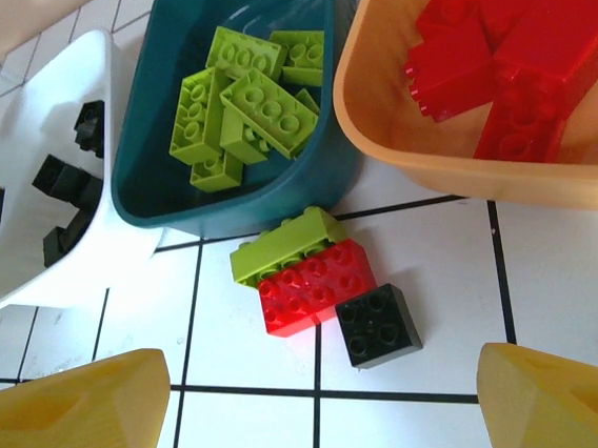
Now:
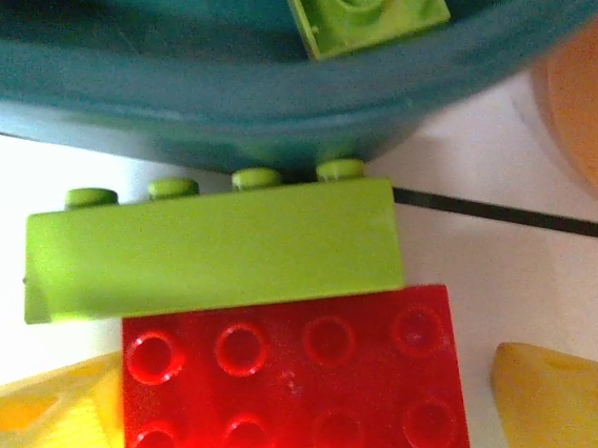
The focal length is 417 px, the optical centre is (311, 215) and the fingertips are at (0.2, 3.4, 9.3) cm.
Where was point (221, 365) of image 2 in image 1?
[284, 284]
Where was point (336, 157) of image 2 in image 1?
[308, 205]
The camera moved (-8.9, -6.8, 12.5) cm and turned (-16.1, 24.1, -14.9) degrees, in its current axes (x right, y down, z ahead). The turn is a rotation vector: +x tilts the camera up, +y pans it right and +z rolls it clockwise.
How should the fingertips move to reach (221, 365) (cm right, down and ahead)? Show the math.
Same point in image 1: (284, 284)
Lens distortion: small
With the camera's turn undone = (284, 284) rotated by (16.1, -24.1, 14.9) degrees = (89, 131)
Shift in y = 131 − 365 = -234 px
Pixels from centre = 131 − 215 = -84 px
Depth = (focal length × move down − pixels from centre × move ahead) / shift = (417 × (-6.8) − (-84) × 12.5) / (-234) = (-2835.6 − (-1050)) / (-234) = -1785.6 / (-234) = 7.6 cm
Right of the camera = (x − centre x) × depth / focal length = (221 − 311) × 7.6 / 417 = -1.6 cm
Down from the camera = (y − centre y) × depth / focal length = (365 − 215) × 7.6 / 417 = 2.7 cm
Offset = (right, down, depth) − fingertips = (-1.6, 2.7, 7.6) − (0.2, 3.4, 9.3) = (-1.8, -0.7, -1.7) cm
Between the fingers? maybe
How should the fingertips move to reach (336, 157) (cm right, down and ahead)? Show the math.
Same point in image 1: (308, 205)
Lens distortion: small
With the camera's turn undone = (308, 205) rotated by (16.1, -24.1, 14.9) degrees = (137, 50)
Shift in x = 137 − 336 = -199 px
Pixels from centre = 137 − 311 = -174 px
Depth = (focal length × move right − pixels from centre × move ahead) / shift = (417 × (-8.9) − (-174) × 12.5) / (-199) = (-3711.3 − (-2175)) / (-199) = -1536.3 / (-199) = 7.7 cm
Right of the camera = (x − centre x) × depth / focal length = (336 − 311) × 7.7 / 417 = 0.5 cm
Down from the camera = (y − centre y) × depth / focal length = (157 − 215) × 7.7 / 417 = -1.1 cm
Offset = (right, down, depth) − fingertips = (0.5, -1.1, 7.7) − (0.2, 3.4, 9.3) = (0.3, -4.5, -1.6) cm
Between the fingers? no
